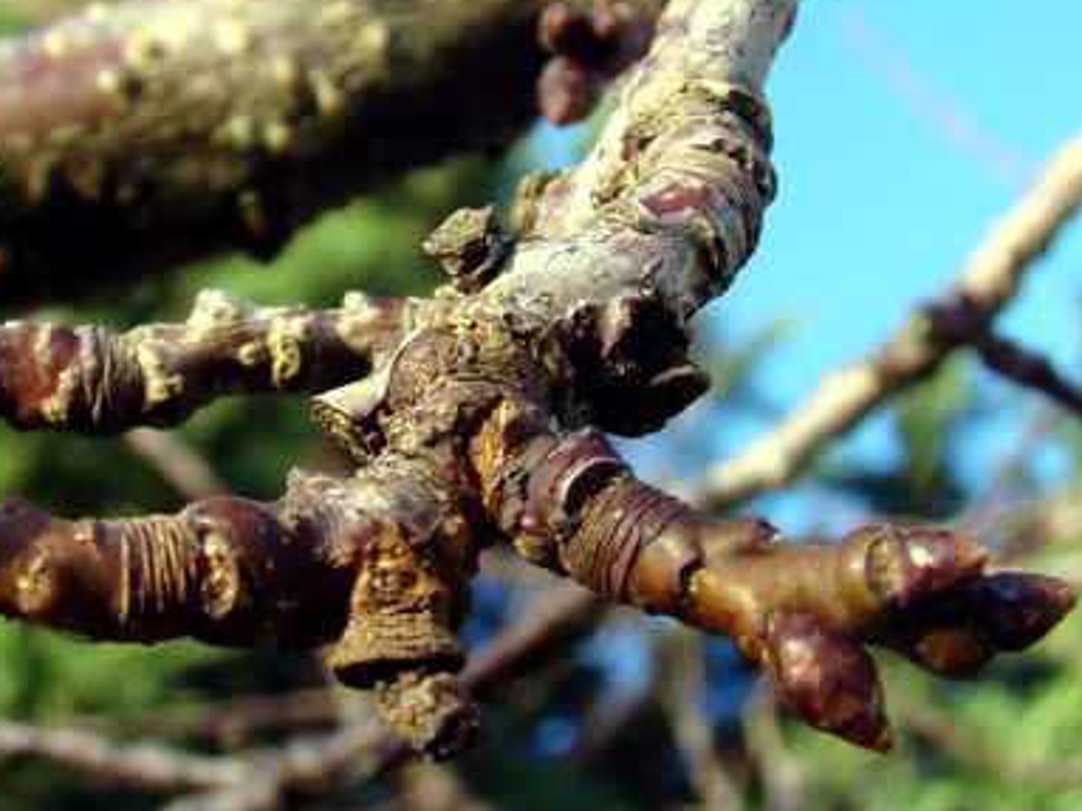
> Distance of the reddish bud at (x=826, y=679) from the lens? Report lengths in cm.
17.4 centimetres
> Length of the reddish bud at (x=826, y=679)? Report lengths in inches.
0.5 inches
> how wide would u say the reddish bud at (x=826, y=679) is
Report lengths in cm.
0.7 centimetres
